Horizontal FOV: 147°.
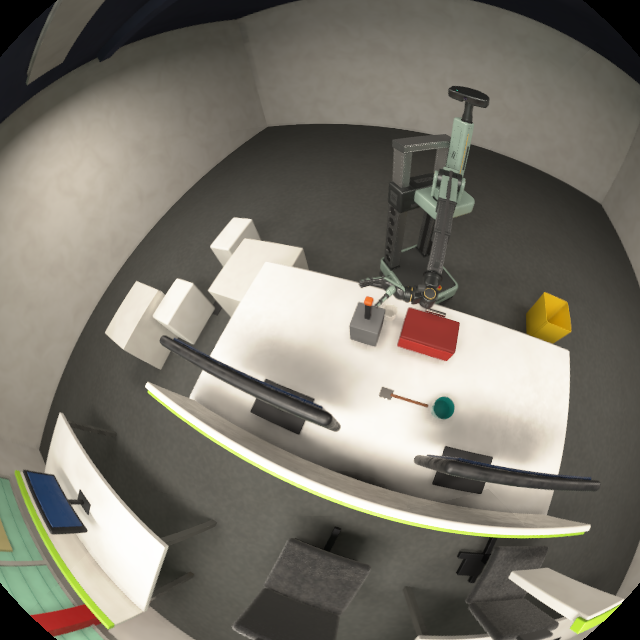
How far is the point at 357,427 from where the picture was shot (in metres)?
1.00

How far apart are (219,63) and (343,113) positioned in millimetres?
2959

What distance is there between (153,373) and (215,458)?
1121 millimetres

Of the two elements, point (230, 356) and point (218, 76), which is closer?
point (230, 356)

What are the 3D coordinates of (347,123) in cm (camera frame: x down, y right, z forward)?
(-442.7, 61.9, 438.6)

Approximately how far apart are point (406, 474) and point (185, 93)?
575.2 cm

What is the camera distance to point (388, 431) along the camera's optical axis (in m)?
0.97

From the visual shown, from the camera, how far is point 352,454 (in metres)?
0.94

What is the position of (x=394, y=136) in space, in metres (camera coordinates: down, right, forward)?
(-3.620, 1.470, 3.845)

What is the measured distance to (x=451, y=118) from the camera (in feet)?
10.91

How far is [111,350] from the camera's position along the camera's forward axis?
2.35 metres

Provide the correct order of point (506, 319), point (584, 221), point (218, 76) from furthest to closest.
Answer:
point (218, 76) > point (584, 221) > point (506, 319)

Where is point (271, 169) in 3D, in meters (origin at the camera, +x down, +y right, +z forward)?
(-2.532, -0.816, 3.622)

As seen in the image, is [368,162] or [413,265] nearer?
[413,265]

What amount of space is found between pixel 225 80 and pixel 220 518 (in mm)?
6886

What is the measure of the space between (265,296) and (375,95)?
5.15 m

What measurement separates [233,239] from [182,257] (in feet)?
4.00

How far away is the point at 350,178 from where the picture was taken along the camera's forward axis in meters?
3.15

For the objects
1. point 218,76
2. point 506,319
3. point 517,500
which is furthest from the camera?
point 218,76

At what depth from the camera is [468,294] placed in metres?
2.06

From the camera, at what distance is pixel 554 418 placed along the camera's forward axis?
0.81 meters

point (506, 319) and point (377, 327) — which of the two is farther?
point (506, 319)

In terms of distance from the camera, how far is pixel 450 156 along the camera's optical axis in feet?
3.70
